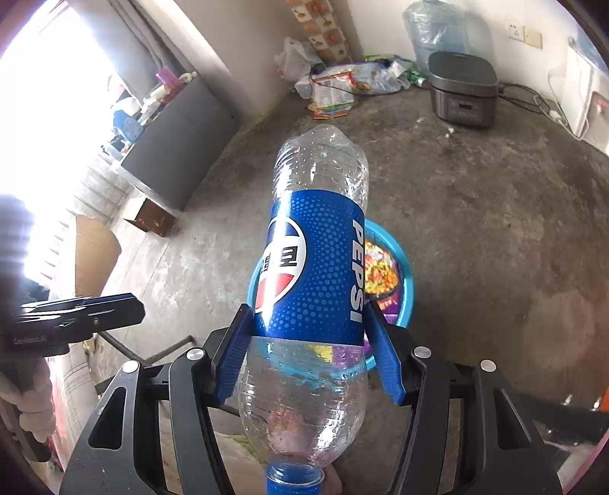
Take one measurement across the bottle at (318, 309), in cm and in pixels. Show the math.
True span ≈ 5.3 cm
Opposite edges: (254, 309), (361, 310)
Span in pixels = √((361 − 254)² + (310 − 309)²) = 107 px
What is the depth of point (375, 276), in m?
0.33
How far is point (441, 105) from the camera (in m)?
0.54
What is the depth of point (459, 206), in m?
0.49
